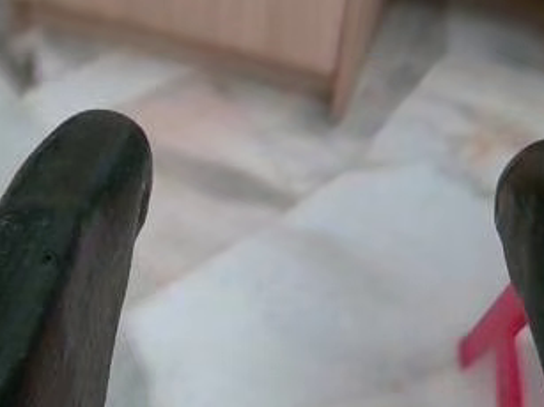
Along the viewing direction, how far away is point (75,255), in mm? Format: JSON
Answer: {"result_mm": 69}
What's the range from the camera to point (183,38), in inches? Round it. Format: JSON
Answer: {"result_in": 41}
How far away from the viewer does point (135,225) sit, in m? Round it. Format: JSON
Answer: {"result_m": 0.11}
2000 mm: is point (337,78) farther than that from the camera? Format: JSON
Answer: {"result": false}
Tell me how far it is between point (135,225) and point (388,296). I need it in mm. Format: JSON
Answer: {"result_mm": 776}
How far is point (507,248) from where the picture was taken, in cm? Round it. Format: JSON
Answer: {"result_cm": 11}
